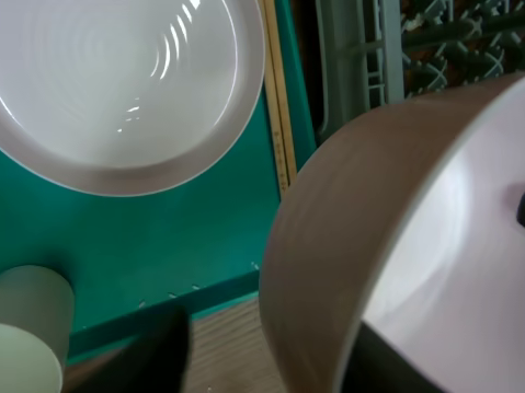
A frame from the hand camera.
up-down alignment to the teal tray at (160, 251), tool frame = down 0.09 m
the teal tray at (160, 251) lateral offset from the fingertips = left 0.08 m
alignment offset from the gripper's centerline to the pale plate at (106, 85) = left 0.10 m; up 0.04 m
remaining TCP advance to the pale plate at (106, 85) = 0.17 m
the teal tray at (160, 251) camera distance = 0.28 m
